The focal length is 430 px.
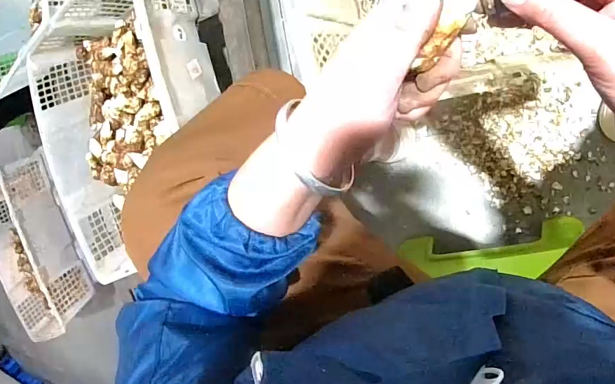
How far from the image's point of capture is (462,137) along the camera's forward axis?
73.4 centimetres

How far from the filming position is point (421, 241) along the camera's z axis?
0.818 metres

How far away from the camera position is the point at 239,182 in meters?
0.284

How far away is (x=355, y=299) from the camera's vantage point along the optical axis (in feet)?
1.233

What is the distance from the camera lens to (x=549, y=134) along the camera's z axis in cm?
66.0

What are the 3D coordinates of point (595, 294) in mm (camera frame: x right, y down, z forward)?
(255, 88, 315)

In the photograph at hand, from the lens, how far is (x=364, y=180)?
857 millimetres

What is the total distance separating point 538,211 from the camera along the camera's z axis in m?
0.712

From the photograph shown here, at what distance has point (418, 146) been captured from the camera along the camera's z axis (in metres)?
0.782

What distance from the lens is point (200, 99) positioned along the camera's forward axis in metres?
0.629

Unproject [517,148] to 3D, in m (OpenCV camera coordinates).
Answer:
(0.362, -0.086, 0.695)

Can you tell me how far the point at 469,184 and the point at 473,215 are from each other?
0.208 feet

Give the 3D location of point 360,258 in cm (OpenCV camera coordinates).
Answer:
(5.8, 7.2, 46.3)
